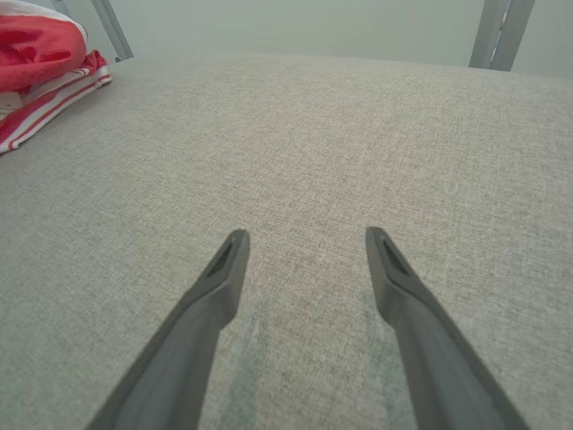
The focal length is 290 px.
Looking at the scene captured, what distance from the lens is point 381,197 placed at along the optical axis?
0.160 metres

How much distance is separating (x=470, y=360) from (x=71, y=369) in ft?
0.516

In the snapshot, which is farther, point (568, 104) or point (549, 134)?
point (568, 104)

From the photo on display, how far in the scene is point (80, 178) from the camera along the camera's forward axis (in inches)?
8.82

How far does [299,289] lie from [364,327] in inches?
1.26

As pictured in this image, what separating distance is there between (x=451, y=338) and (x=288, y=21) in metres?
0.730

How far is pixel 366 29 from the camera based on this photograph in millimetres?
576

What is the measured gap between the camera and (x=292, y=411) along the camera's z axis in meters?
0.104

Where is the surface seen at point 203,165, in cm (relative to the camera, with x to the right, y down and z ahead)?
(-5.7, -3.5, 20.7)

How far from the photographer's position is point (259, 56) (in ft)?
1.252

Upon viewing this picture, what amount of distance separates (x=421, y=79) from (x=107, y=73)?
0.367 metres

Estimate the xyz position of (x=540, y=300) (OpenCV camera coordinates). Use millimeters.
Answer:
(101, 34, 111)

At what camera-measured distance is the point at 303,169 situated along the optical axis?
18.6 centimetres

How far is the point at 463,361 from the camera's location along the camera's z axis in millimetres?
60

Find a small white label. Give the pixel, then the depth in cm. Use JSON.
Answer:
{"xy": [5, 105], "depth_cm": 28.3}

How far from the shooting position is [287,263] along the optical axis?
5.59 inches

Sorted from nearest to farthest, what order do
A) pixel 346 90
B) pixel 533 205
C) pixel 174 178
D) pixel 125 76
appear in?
pixel 533 205, pixel 174 178, pixel 346 90, pixel 125 76

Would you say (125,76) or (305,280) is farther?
(125,76)
